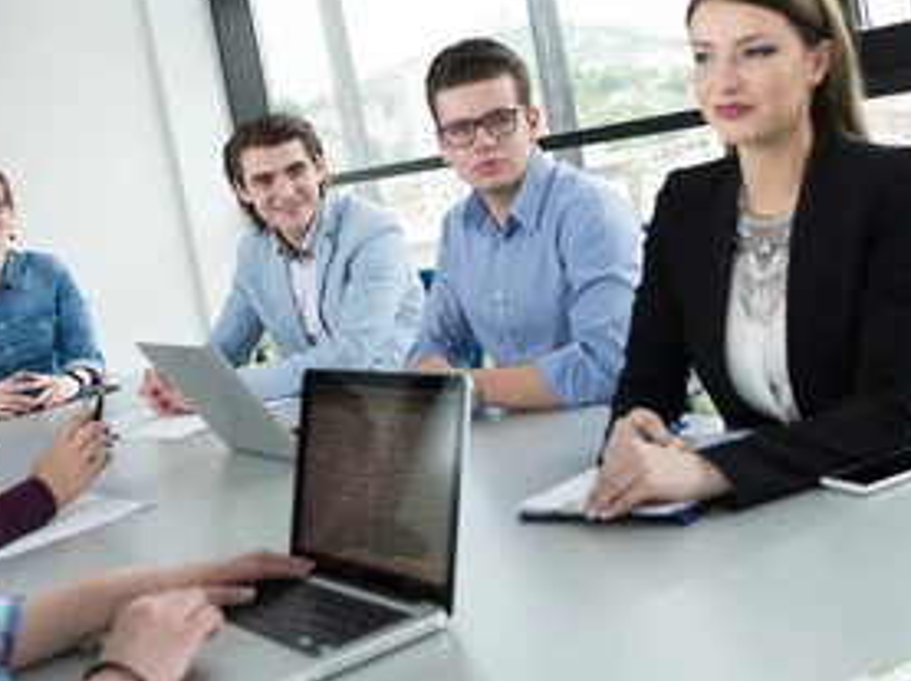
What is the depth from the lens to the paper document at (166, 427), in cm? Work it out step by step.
Opposite edges: (113, 430), (208, 427)
Physical size parallel to the image plane ~ 21.1 cm
Size in the image = sqrt((208 - 113)**2 + (430 - 427)**2) = 95 px
Focal length ~ 1330 px
Distance from the camera = focal length * physical size / size in the image = 1330 * 21.1 / 95 = 295.4 cm
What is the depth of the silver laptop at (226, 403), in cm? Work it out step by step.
Opposite edges: (164, 343), (280, 461)
Physical size parallel to the image plane ~ 31.5 cm
Size in the image = sqrt((280 - 164)**2 + (461 - 343)**2) = 165 px
Distance from the camera = focal length * physical size / size in the image = 1330 * 31.5 / 165 = 253.9 cm
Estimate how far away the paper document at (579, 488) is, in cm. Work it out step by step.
Opposite edges: (520, 504), (701, 507)
Physical size parallel to the image plane ~ 24.0 cm
Size in the image = sqrt((701 - 520)**2 + (507 - 504)**2) = 181 px
Distance from the camera = focal length * physical size / size in the image = 1330 * 24.0 / 181 = 176.4 cm
